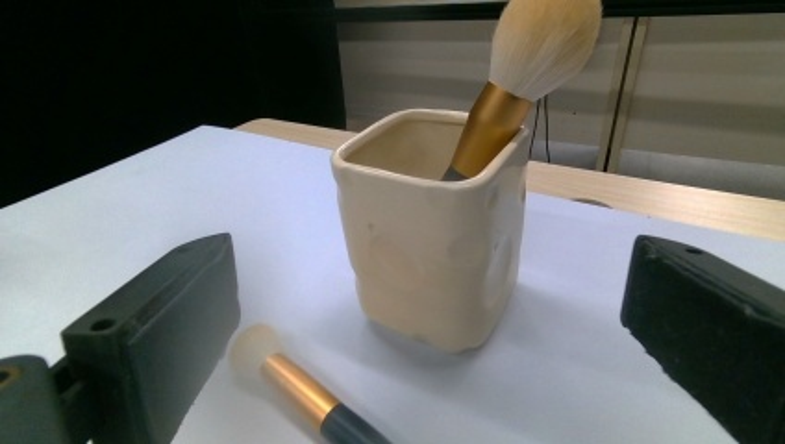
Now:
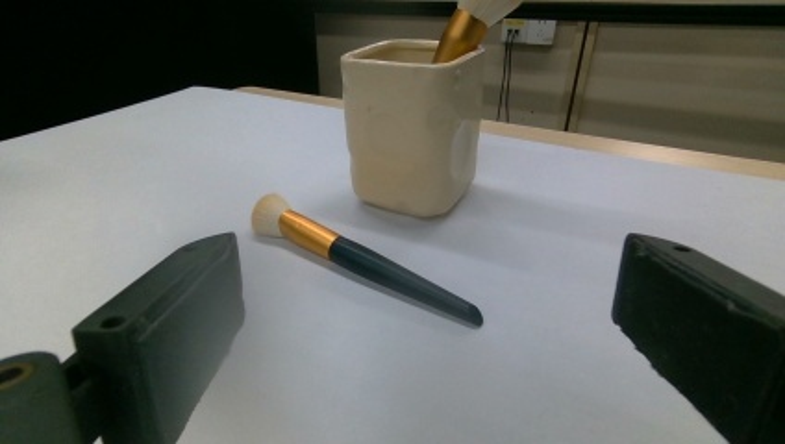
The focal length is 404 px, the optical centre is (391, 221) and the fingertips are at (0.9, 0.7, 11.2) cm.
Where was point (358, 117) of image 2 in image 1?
[358, 234]
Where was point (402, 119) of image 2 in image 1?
[416, 246]
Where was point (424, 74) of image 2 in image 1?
[443, 197]
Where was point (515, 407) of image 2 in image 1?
out of view
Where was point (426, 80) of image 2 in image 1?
[446, 204]
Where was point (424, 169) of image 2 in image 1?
[449, 305]
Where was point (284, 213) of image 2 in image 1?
[268, 360]
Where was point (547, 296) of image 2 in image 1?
out of view
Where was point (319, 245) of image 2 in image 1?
[311, 416]
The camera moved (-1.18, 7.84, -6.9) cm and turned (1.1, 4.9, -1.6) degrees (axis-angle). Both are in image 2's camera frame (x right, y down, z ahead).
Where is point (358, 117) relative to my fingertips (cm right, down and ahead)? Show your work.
In image 1: (358, 234)
Lens distortion: small
Without the rotation = (358, 234) rotated by (-1.1, -4.9, 1.6) degrees = (322, 241)
Disparity in y = 241 - 117 = 124 px
Pixels from centre = 241 - 221 = 20 px
Depth = (focal length × move down - pixels from centre × move ahead) / disparity = (404 × 7.84 - 20 × (-6.9)) / 124 = (3167.36 - (-138)) / 124 = 3305.36 / 124 = 26.7 cm
Right of the camera = (x - centre x) × depth / focal length = (358 - 391) × 26.7 / 404 = -2.2 cm
Down from the camera = (y - centre y) × depth / focal length = (117 - 221) × 26.7 / 404 = -6.9 cm
Offset = (right, down, depth) - fingertips = (-2.2, -6.9, 26.7) - (0.9, 0.7, 11.2) = (-3.1, -7.6, 15.5) cm
If I closed now, would that point be between the fingertips? no
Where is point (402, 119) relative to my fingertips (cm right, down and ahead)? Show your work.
In image 1: (416, 246)
Lens distortion: small
Without the rotation = (416, 246) rotated by (-1.1, -4.9, 1.6) degrees = (381, 254)
Disparity in y = 254 - 119 = 135 px
Pixels from centre = 254 - 221 = 33 px
Depth = (focal length × move down - pixels from centre × move ahead) / disparity = (404 × 7.84 - 33 × (-6.9)) / 135 = (3167.36 - (-227.7)) / 135 = 3395.06 / 135 = 25.1 cm
Right of the camera = (x - centre x) × depth / focal length = (402 - 391) × 25.1 / 404 = 0.7 cm
Down from the camera = (y - centre y) × depth / focal length = (119 - 221) × 25.1 / 404 = -6.3 cm
Offset = (right, down, depth) - fingertips = (0.7, -6.3, 25.1) - (0.9, 0.7, 11.2) = (-0.2, -7.0, 13.9) cm
If I closed now, would that point be between the fingertips? no
